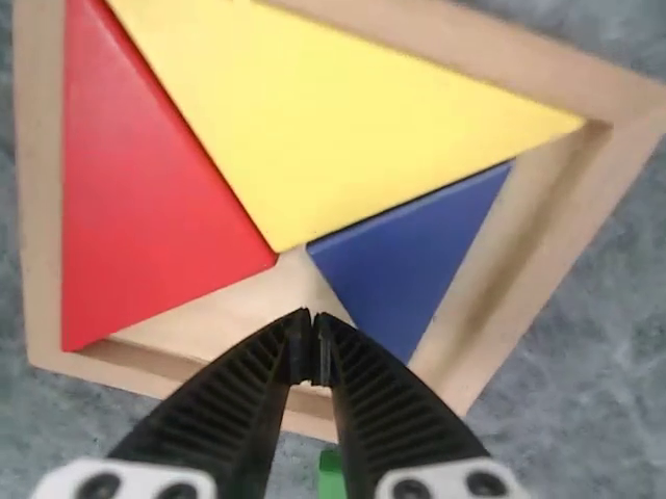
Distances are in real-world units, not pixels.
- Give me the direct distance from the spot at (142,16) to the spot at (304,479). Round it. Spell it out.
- Six inches.
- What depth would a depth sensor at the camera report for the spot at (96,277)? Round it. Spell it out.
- Five inches.
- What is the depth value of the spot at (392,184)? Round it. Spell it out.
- Four inches.
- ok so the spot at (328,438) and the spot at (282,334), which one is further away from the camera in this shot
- The spot at (328,438).
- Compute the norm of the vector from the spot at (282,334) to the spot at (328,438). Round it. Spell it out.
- Two inches.
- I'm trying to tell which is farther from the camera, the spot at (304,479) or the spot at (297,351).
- The spot at (304,479).
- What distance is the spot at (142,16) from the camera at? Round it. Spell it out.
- Four inches.
